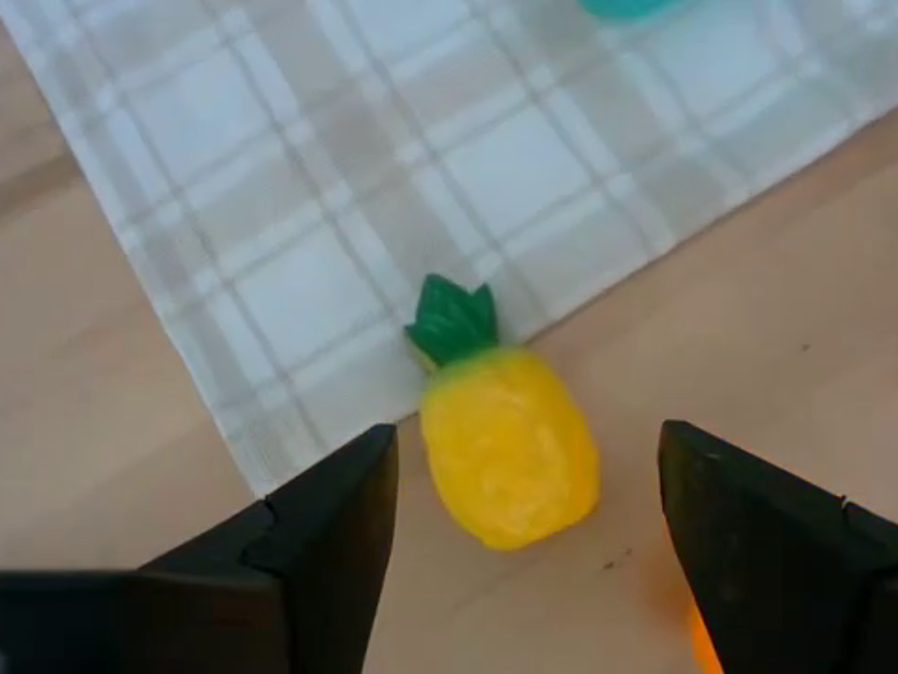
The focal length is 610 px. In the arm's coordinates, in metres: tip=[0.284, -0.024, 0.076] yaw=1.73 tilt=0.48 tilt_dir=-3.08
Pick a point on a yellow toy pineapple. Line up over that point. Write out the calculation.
Yellow toy pineapple: pixel (513, 455)
Going straight down, the gripper lands at: (488, 440)
Error right in the image ≈ 0.006 m
Error up in the image ≈ -0.004 m
Image right, in the arm's axes = (cos(yaw), sin(yaw)) = (cos(1.73), sin(1.73)) = (-0.159, 0.987)
Image up, in the arm's axes = (-sin(yaw), cos(yaw)) = (-0.987, -0.159)
Move = error right × image right + error up × image up = 0.006 × (-0.159, 0.987) + (-0.004) × (-0.987, -0.159) = (0.003, 0.007) m
Target = tip + move = (0.284, -0.024) + (0.003, 0.007) = (0.287, -0.017) m
Distance to move = √(0.003² + 0.007²) = 0.008 m
Lined up already (within 0.02 m)? 0.008 < 0.02, so yes
